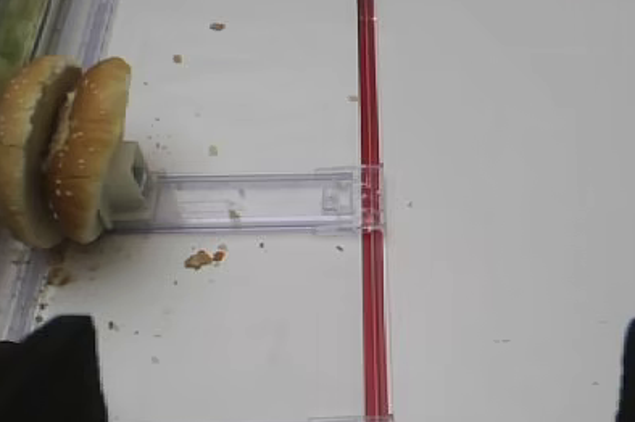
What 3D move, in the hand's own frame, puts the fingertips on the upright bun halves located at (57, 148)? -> It's 0.130 m to the left, 0.047 m down and 0.219 m forward in the gripper's frame.
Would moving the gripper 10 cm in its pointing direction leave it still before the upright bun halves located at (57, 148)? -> yes
